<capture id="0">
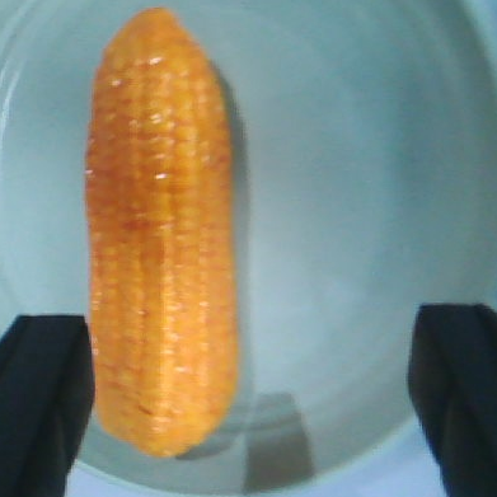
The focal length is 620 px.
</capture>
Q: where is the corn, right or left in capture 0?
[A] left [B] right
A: A
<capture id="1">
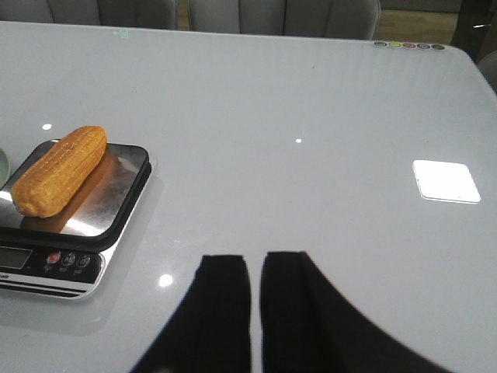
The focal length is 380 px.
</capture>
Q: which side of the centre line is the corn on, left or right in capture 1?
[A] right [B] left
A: B
